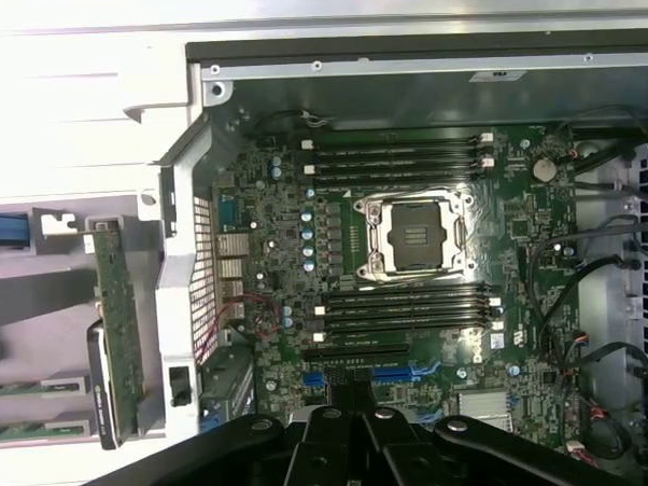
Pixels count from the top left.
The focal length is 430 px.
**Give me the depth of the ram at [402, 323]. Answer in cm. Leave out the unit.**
36.0

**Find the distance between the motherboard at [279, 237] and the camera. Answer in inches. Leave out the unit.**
14.1

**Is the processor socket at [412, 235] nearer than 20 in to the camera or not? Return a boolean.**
True

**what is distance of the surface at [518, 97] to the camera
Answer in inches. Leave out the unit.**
11.2

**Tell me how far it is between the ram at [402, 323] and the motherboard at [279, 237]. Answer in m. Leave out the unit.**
0.127

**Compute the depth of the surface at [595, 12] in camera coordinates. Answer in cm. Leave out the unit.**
37.2

